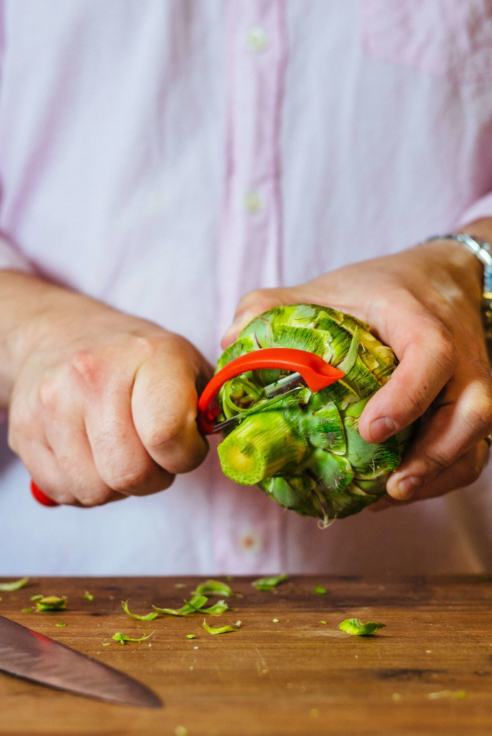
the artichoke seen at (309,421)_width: 0.095 m
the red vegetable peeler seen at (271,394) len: 0.148 m
